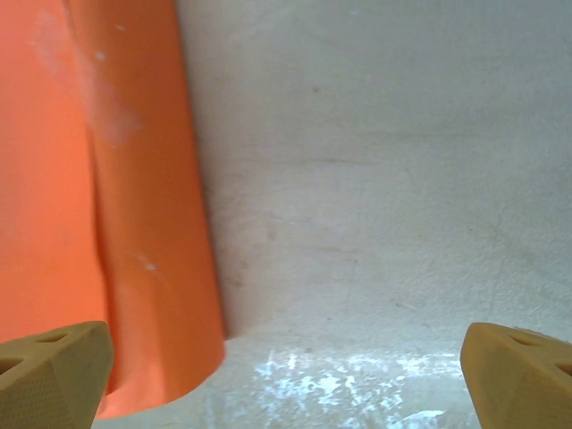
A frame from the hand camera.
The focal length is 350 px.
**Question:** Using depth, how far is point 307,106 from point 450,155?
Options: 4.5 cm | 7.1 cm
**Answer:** 7.1 cm

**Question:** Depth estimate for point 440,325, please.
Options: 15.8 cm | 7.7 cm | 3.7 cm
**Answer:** 15.8 cm

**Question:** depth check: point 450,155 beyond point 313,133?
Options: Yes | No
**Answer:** No

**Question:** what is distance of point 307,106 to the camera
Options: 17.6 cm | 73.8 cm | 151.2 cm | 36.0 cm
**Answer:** 17.6 cm

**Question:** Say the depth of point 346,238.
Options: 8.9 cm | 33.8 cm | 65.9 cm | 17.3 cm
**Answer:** 17.3 cm

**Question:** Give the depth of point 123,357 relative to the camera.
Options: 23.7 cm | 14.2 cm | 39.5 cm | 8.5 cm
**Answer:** 14.2 cm

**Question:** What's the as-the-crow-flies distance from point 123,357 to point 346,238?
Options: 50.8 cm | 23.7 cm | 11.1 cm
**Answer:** 11.1 cm

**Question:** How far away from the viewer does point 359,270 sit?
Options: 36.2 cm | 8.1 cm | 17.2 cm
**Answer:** 17.2 cm

